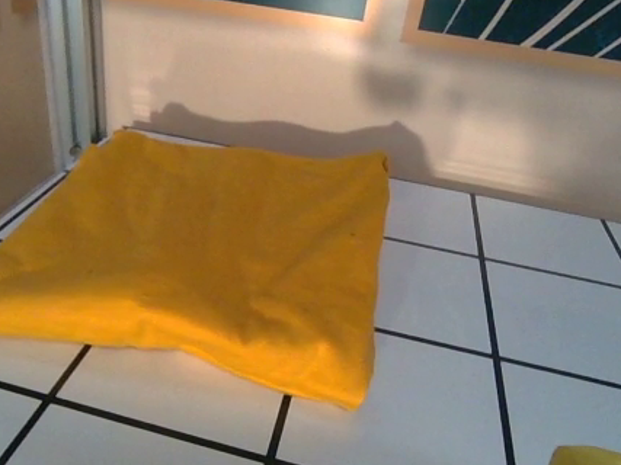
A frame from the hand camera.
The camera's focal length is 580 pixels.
- the spot at pixel (575,182) distance from viewpoint: 47.9 centimetres
- the spot at pixel (530,7) distance from viewpoint: 43.2 centimetres
- the spot at pixel (178,99) distance from viewpoint: 50.1 centimetres
- the spot at pixel (42,122) distance from viewpoint: 46.3 centimetres
